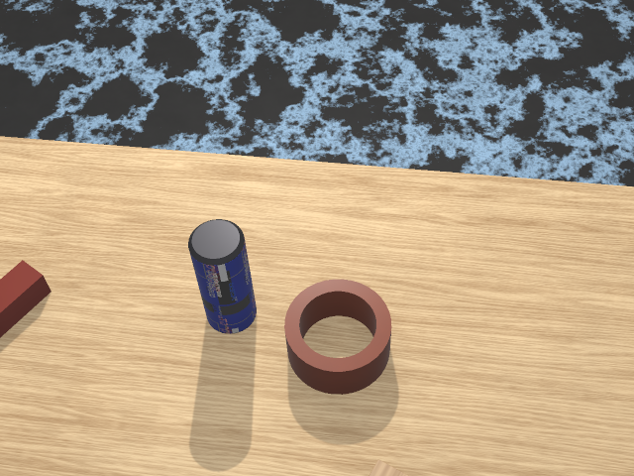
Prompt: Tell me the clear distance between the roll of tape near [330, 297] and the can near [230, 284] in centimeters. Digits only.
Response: 4.1

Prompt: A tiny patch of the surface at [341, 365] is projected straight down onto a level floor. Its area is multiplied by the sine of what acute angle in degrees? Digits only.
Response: 90

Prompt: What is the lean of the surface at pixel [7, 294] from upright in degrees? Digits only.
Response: 90

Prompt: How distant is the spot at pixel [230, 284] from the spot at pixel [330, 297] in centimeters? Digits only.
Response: 11.2

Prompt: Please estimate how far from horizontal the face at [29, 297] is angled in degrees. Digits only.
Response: 90

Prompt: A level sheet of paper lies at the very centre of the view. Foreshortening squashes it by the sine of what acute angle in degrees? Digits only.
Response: 54

